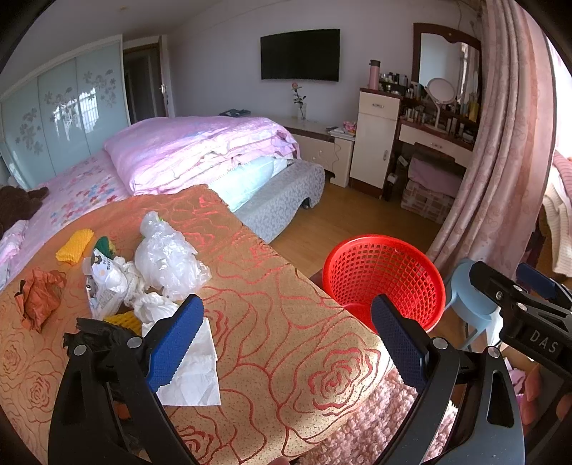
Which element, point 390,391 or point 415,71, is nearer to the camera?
point 390,391

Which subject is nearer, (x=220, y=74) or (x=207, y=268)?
(x=207, y=268)

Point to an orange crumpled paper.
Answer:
[41,297]

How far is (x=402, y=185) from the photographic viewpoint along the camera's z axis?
1513 millimetres

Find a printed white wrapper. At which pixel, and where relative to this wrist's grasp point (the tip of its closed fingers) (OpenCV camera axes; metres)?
[104, 283], offset (-0.177, 0.009, 0.027)

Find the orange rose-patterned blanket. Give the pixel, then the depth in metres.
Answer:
[286,322], 0.211 metres

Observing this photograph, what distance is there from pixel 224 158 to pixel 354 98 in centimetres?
140.5

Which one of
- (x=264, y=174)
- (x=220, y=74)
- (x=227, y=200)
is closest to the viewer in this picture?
(x=227, y=200)

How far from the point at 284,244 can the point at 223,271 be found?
3.034 ft

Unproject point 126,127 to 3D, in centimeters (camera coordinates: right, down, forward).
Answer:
(-157.9, -109.4, 155.2)

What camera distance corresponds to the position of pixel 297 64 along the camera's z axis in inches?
64.00

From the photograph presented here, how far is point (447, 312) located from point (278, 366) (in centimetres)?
103.7

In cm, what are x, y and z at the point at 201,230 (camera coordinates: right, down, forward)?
(-12.8, -1.1, 31.8)

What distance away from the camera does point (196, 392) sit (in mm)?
136

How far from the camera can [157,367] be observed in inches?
2.31

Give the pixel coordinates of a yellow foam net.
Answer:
[75,245]

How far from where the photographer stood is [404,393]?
0.179 m

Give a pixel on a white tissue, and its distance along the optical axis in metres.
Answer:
[195, 372], 0.146 metres

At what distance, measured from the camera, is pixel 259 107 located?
7.419ft

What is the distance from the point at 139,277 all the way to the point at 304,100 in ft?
6.777

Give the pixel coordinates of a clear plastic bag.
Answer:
(168, 256)

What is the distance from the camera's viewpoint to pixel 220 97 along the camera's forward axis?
254.0 cm

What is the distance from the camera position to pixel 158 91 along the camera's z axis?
2693 millimetres
